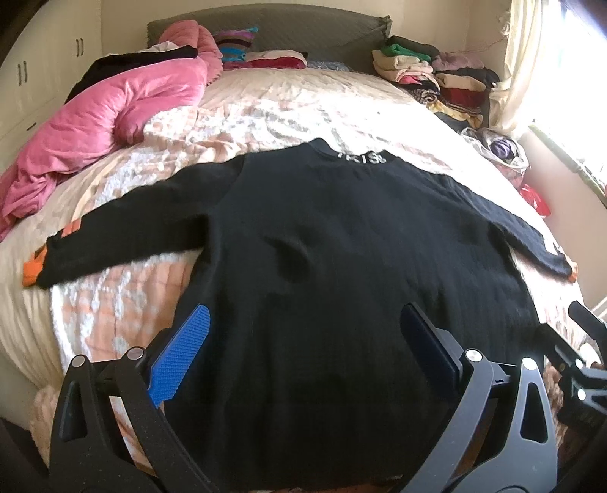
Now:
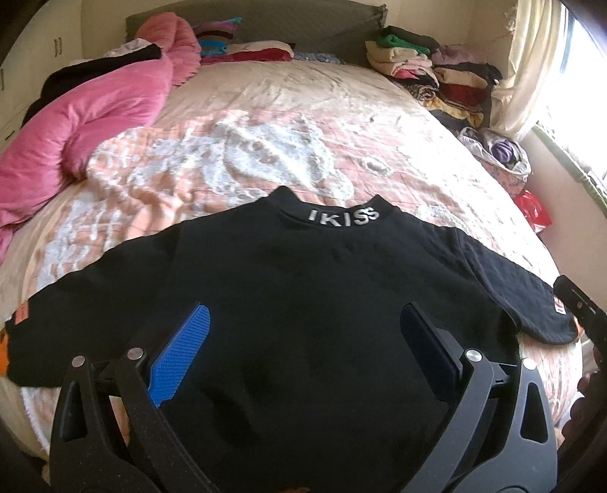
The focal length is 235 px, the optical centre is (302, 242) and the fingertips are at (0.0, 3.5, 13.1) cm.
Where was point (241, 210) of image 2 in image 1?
[289, 149]
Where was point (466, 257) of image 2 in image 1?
[455, 191]
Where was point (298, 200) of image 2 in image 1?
[329, 146]
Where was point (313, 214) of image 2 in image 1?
[340, 154]
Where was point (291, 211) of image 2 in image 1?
[325, 151]
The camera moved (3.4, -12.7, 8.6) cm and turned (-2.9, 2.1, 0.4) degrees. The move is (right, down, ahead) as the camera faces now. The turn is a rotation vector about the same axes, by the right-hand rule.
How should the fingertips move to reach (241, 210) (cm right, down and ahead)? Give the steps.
In image 1: (289, 149)
Lens distortion: too large to triangulate
Estimated depth ≈ 25.1 cm
Right of the camera ≈ -6.8 cm
Down from the camera ≈ -3.5 cm
Offset = (right, down, depth) - fingertips = (-6.8, -3.5, 25.1) - (0.0, 3.5, 13.1) = (-6.8, -7.0, 12.0) cm
If I closed now, would that point be between the fingertips? no
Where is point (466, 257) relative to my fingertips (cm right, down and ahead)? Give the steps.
In image 1: (455, 191)
Lens distortion: too large to triangulate
Estimated depth ≈ 25.4 cm
Right of the camera ≈ 21.7 cm
Down from the camera ≈ 2.0 cm
Offset = (right, down, depth) - fingertips = (21.7, 2.0, 25.4) - (0.0, 3.5, 13.1) = (21.7, -1.5, 12.3) cm
If I closed now, would that point be between the fingertips? no
